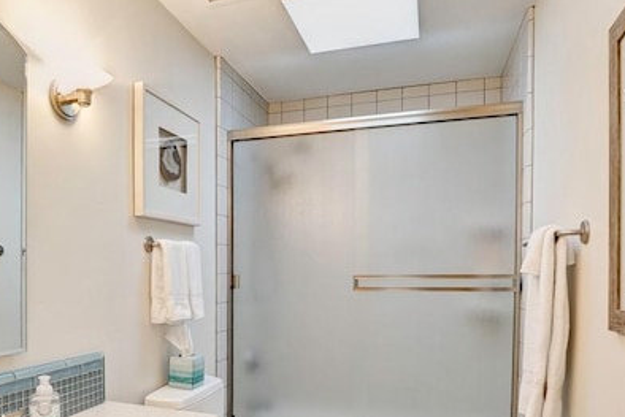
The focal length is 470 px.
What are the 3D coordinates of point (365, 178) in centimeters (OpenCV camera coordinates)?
(26, -15, 255)

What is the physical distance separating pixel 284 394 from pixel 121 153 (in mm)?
1565

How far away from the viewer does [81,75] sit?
1.43m

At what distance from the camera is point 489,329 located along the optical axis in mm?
2323

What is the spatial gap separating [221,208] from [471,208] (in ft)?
4.17

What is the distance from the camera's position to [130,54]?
1839 millimetres

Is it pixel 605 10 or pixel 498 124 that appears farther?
pixel 498 124

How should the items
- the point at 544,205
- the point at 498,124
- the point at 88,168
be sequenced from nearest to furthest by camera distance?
the point at 88,168, the point at 544,205, the point at 498,124

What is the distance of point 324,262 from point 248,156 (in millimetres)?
745

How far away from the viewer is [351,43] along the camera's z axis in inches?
98.7

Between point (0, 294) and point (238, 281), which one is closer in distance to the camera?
point (0, 294)

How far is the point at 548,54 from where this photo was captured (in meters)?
1.98

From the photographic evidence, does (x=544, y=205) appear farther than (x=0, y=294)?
Yes

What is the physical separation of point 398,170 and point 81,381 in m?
1.79

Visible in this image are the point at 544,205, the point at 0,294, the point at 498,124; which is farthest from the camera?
the point at 498,124

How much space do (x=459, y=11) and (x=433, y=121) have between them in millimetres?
481

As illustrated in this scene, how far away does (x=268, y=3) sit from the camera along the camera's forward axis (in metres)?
2.15

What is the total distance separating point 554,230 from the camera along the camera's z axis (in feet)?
4.96

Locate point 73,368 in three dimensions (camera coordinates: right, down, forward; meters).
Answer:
(-0.73, 0.49, 1.33)

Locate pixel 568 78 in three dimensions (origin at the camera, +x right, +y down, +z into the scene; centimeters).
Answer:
(80, -40, 167)

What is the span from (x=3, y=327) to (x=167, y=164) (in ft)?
3.29

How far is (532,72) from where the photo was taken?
224cm

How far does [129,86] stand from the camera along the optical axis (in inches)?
71.2
